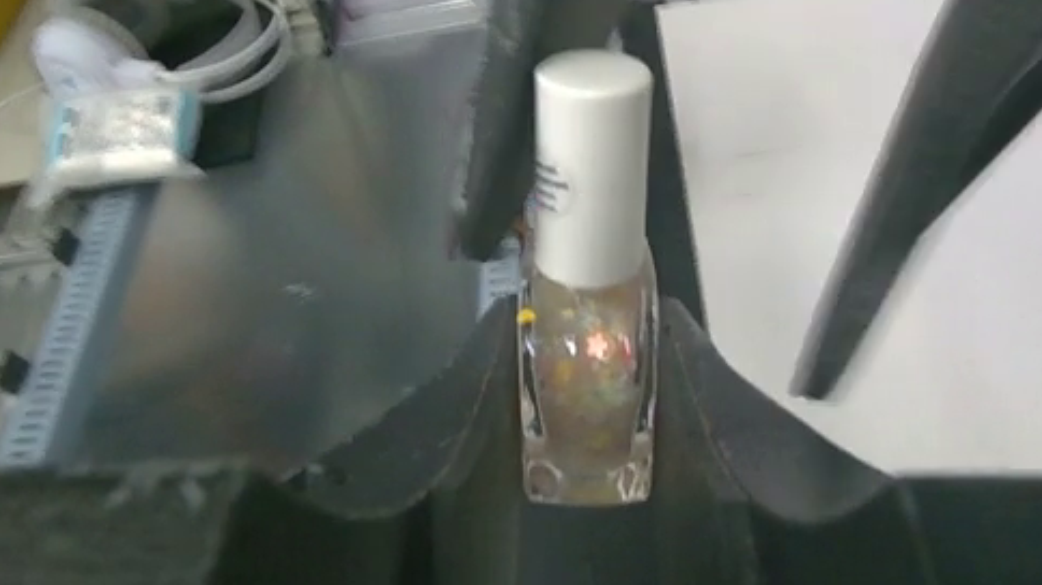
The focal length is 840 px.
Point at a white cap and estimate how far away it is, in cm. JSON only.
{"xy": [593, 93], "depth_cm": 10.8}
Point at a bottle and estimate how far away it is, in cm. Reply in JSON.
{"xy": [588, 295], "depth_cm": 11.8}
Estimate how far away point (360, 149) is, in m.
0.76
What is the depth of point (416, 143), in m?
0.76
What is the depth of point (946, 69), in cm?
9.8
